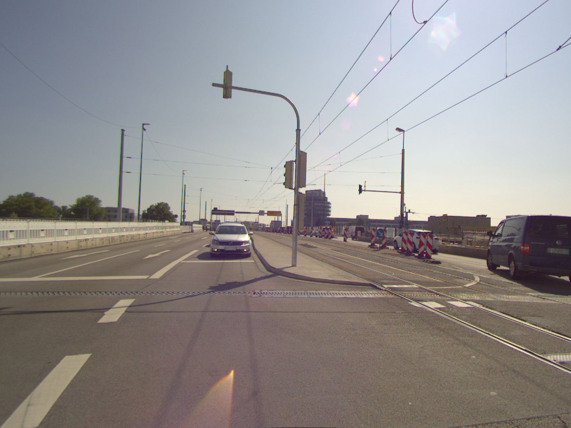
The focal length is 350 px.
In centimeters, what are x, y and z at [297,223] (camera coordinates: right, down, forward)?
(42, 29, 1149)

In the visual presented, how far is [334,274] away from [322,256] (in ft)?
16.7

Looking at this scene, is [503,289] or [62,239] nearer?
[503,289]

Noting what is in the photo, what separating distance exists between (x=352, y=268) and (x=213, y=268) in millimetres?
4305

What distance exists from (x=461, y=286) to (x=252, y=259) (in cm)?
775

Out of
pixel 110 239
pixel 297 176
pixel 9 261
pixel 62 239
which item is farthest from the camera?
pixel 110 239

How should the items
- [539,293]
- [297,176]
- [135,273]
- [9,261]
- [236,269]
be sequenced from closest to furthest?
[539,293] → [135,273] → [236,269] → [297,176] → [9,261]

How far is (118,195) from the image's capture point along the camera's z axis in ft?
111

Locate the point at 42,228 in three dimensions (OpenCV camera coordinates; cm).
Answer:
(-1106, 64, 1672)

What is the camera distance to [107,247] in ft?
64.6

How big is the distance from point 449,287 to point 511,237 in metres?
3.95

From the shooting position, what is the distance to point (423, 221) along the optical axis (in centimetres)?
1741

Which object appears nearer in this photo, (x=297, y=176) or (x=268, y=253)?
(x=297, y=176)

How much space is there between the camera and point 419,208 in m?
17.1

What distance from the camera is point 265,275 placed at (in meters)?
9.60

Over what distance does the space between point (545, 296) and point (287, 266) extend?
646cm

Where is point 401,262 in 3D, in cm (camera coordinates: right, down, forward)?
(443, 176, 1314)

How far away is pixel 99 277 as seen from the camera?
9202mm

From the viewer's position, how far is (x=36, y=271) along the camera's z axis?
10.3 meters

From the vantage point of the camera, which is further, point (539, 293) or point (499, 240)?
point (499, 240)

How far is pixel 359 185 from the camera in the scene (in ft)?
120

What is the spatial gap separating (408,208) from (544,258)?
62.1 m

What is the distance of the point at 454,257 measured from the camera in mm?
16502
